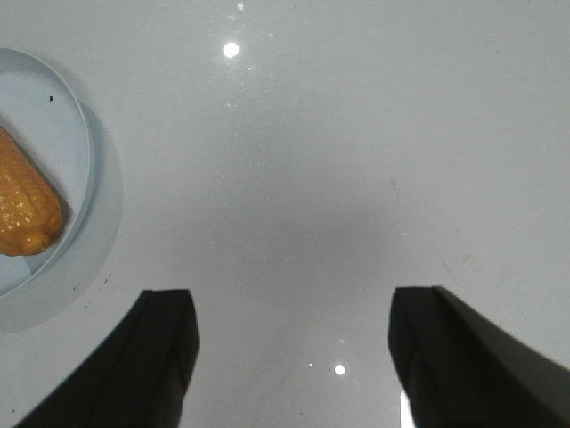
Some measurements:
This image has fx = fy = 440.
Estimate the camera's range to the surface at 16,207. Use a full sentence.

Measured from the camera, the surface at 16,207 is 27.0 cm away.

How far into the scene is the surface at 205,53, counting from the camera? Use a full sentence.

The distance from the camera to the surface at 205,53 is 31.2 cm.

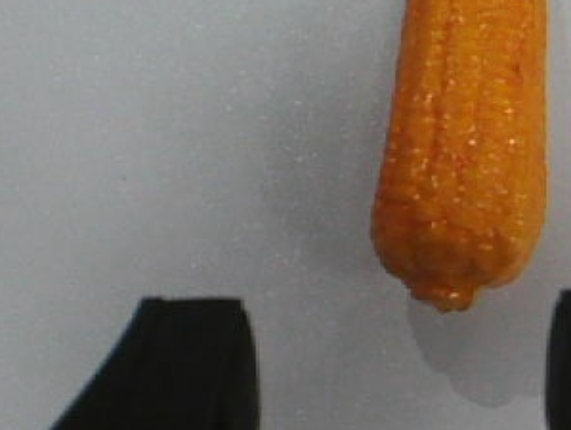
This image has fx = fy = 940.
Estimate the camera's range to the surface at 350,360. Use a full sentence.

Measured from the camera, the surface at 350,360 is 27.8 cm away.

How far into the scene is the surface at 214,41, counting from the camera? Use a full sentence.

The distance from the camera to the surface at 214,41 is 30.5 cm.

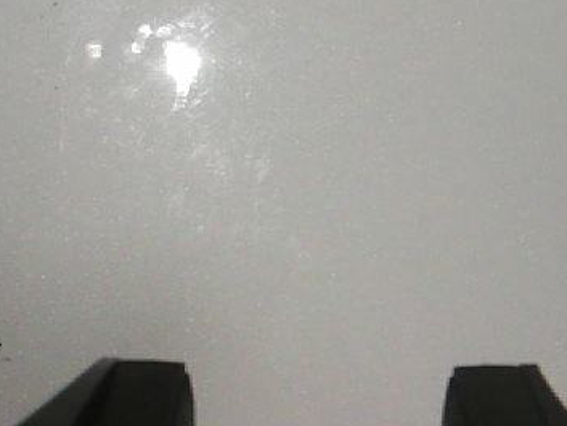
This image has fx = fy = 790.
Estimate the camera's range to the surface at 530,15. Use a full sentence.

Measured from the camera, the surface at 530,15 is 31.2 cm away.

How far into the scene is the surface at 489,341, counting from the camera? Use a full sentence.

The distance from the camera to the surface at 489,341 is 27.2 cm.

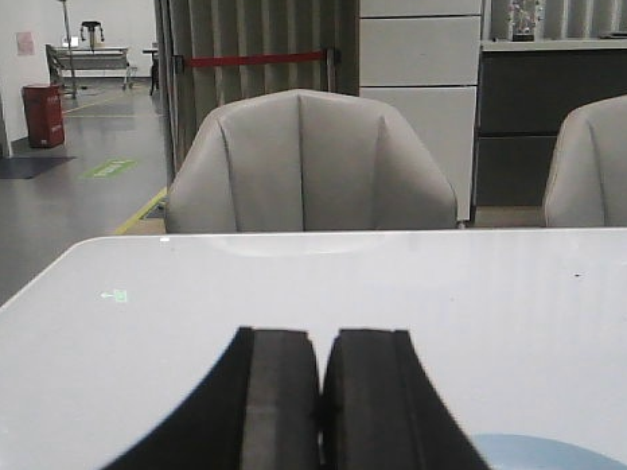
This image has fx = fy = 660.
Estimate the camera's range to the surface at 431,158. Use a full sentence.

Measured from the camera, the surface at 431,158 is 112.2 cm away.

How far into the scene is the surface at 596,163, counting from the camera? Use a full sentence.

The distance from the camera to the surface at 596,163 is 104.7 cm.

